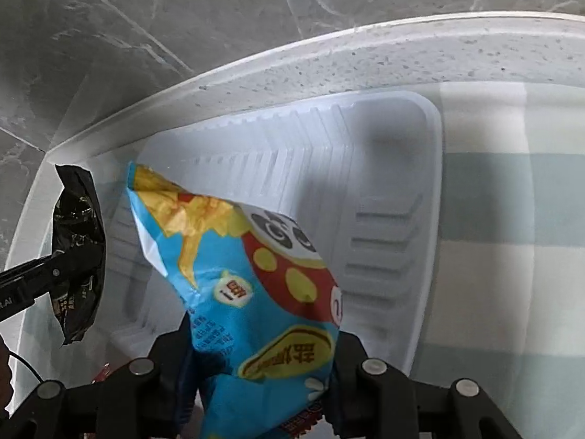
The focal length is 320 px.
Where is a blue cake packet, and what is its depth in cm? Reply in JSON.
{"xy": [262, 300], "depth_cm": 7.9}
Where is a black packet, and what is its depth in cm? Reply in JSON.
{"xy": [76, 220], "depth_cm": 22.1}
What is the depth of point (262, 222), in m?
0.090
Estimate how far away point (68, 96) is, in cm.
30.2
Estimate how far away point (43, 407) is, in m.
0.055
